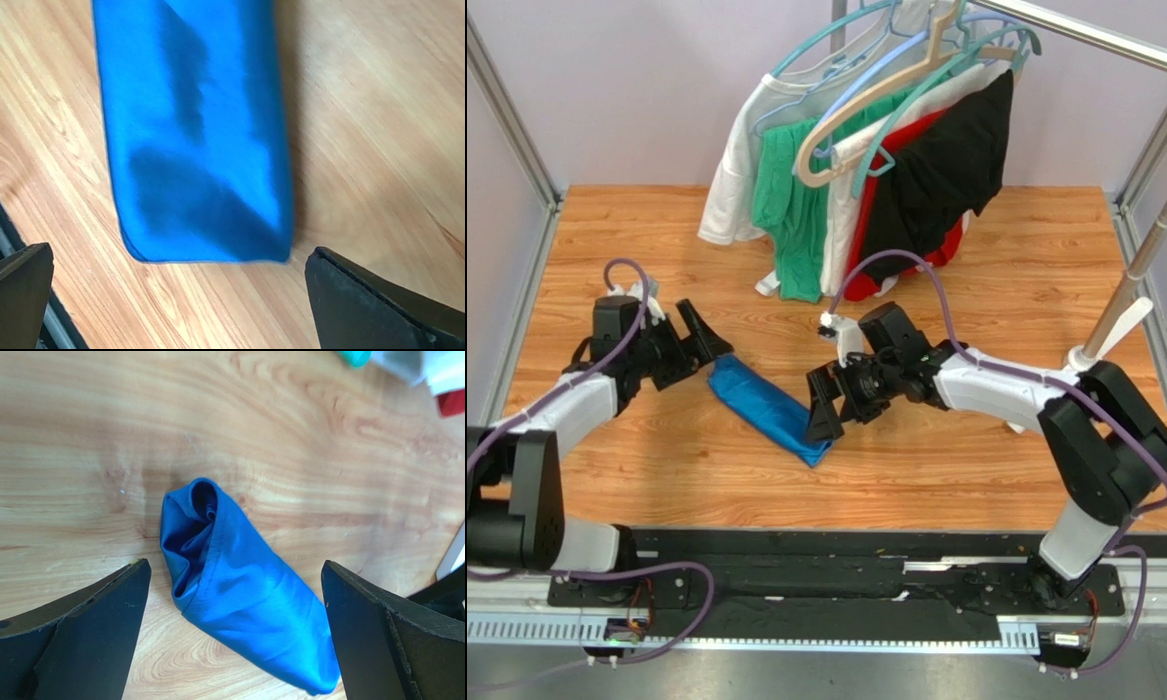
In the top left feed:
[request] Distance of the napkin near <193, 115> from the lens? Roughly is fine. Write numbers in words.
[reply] Sixteen centimetres
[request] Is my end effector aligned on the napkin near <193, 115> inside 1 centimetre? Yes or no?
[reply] No
